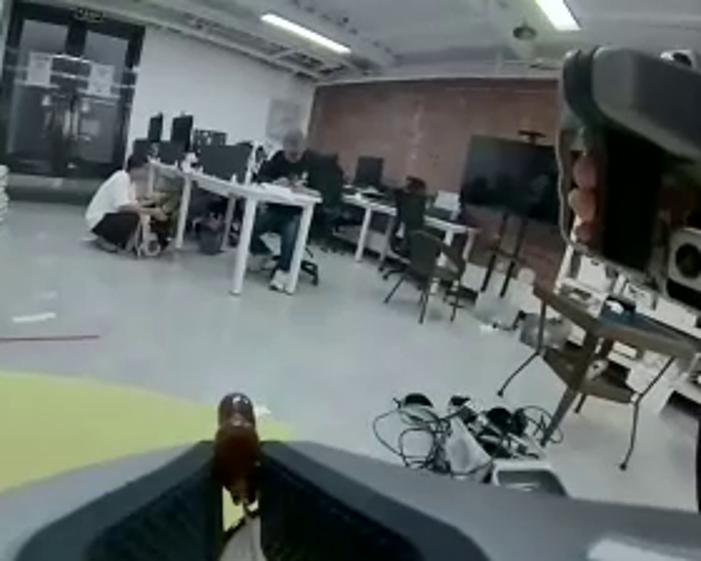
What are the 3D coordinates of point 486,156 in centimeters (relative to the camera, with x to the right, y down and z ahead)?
(162.5, -140.7, 435.9)

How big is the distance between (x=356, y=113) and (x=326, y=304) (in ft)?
14.051

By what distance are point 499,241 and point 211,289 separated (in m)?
3.195

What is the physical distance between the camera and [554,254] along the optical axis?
421.5cm

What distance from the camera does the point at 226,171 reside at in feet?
9.305

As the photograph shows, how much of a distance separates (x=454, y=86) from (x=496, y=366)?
409.1cm

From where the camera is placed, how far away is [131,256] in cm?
292.6

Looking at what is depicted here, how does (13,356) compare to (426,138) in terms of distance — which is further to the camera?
(426,138)

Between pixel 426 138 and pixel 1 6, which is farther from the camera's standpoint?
pixel 426 138

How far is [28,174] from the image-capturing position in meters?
3.855

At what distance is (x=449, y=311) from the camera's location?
3.982 metres

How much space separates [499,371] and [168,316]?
2327mm

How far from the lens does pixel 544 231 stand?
425.2cm

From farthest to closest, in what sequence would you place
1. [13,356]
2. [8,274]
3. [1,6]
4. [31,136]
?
1. [31,136]
2. [1,6]
3. [8,274]
4. [13,356]

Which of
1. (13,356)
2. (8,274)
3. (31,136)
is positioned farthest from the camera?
(31,136)

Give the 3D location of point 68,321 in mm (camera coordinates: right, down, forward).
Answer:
(-1492, 247, 1652)

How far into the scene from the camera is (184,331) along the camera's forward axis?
2.003 meters

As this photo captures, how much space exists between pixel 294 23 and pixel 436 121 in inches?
96.22

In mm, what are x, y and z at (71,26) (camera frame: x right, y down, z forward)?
(-3561, -3521, 3518)

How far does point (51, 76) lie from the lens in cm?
359.9

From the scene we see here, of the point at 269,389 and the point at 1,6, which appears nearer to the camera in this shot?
the point at 269,389

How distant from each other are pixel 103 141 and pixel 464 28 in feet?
16.634

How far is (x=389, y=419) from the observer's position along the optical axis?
1.837 m
